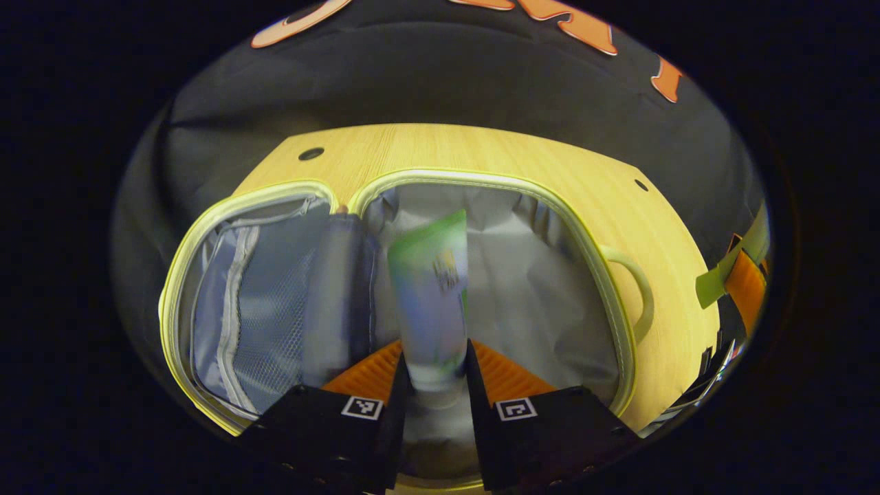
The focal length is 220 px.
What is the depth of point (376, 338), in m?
0.155
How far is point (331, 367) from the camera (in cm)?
9.8
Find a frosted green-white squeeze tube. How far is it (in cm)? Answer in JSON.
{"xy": [429, 251], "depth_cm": 9.3}
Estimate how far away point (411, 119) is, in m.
0.418
